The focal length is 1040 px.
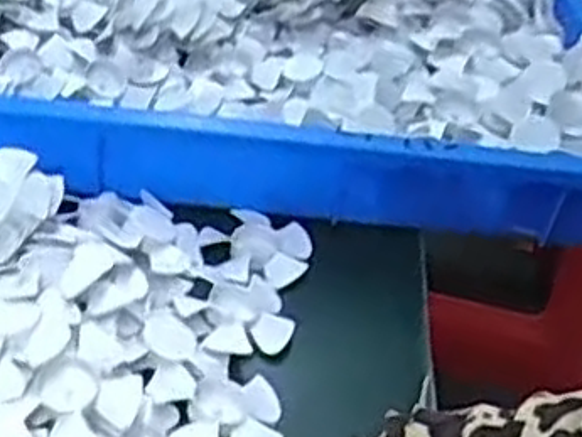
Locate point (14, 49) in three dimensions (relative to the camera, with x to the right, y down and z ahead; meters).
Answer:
(-0.198, -0.122, 0.728)

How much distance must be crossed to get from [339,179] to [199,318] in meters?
0.14

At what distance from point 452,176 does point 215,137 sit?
15.1cm

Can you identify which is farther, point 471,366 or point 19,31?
point 471,366

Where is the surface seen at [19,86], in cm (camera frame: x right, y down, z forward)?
(-18.5, -9.0, 69.2)

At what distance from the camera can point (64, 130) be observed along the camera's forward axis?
2.091 feet

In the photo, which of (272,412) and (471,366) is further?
(471,366)

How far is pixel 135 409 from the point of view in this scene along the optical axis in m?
0.53

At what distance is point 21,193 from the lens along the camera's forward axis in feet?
1.94

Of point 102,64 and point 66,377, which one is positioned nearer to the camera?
point 66,377

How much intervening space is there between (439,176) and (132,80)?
23.9 cm

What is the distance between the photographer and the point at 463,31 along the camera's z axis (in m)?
0.79

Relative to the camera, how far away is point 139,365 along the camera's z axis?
1.866ft

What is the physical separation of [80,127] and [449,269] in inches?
34.76

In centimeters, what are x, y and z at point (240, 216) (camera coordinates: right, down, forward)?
(-3.4, -0.1, 69.4)

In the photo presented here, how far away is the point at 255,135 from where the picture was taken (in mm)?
643

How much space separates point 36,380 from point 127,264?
0.11m

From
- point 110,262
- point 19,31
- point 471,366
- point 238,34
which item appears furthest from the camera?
point 471,366

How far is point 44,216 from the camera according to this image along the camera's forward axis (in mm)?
589

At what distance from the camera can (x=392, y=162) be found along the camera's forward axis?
0.66m

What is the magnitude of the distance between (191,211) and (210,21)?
0.608ft

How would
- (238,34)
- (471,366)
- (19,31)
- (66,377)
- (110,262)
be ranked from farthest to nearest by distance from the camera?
(471,366) → (238,34) → (19,31) → (110,262) → (66,377)

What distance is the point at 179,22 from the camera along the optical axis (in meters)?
0.78
